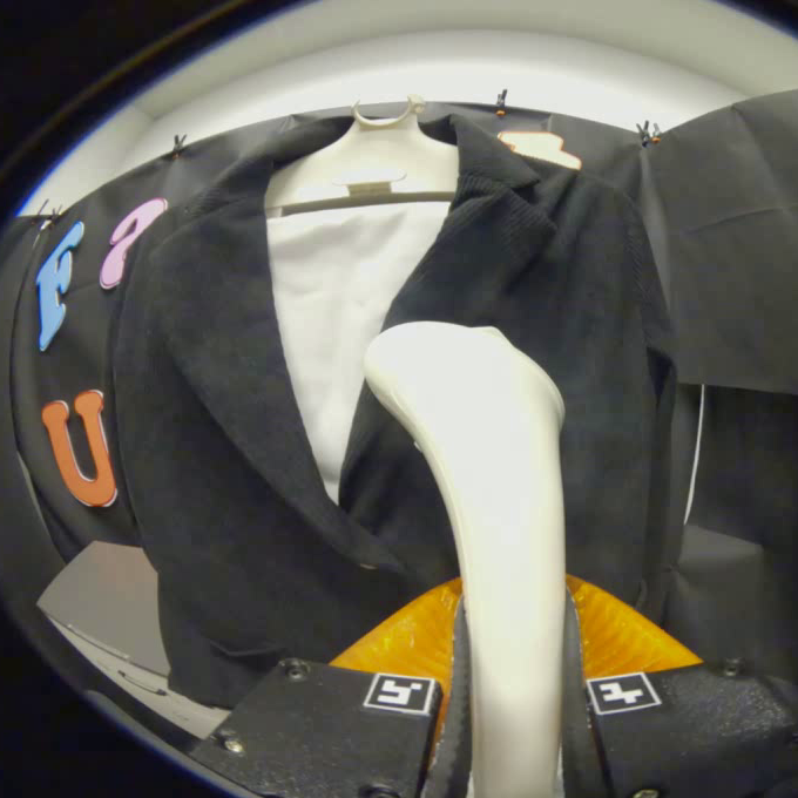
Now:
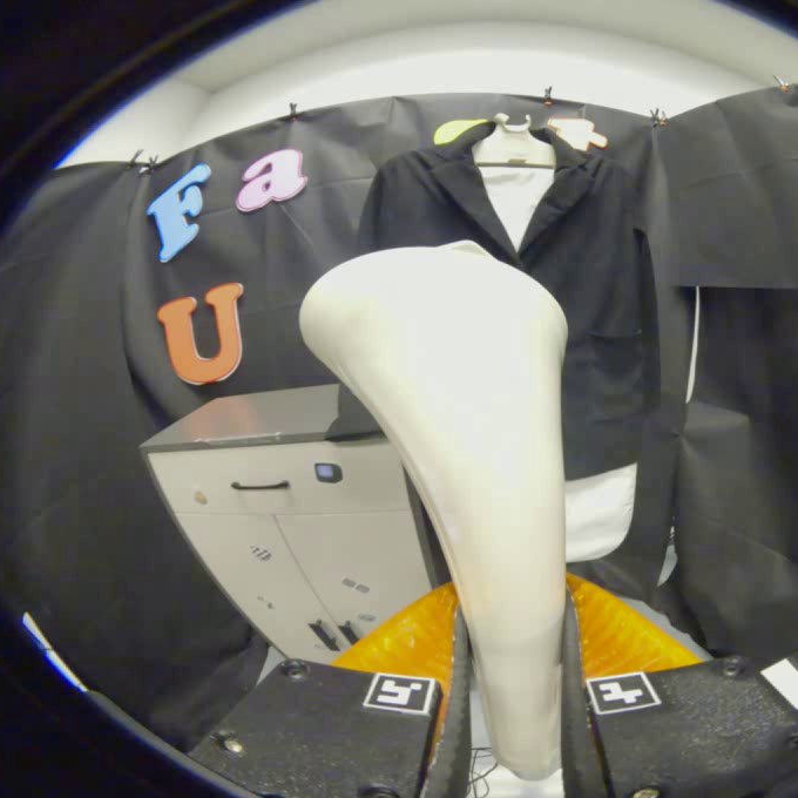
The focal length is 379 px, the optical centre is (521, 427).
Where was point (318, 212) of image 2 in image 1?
hidden
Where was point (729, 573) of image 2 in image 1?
hidden
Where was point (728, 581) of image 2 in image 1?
hidden
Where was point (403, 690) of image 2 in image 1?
on the gripper
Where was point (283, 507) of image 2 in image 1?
hidden
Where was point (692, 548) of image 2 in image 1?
hidden
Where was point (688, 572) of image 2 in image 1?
hidden
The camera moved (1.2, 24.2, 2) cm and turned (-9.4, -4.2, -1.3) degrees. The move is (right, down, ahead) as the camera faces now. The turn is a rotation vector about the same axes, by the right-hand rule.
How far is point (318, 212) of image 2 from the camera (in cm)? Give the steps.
In image 1: hidden, so can't triangulate
Estimated depth ≈ 52.6 cm
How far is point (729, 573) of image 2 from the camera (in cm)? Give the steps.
In image 1: hidden, so can't triangulate
Estimated depth ≈ 77.0 cm
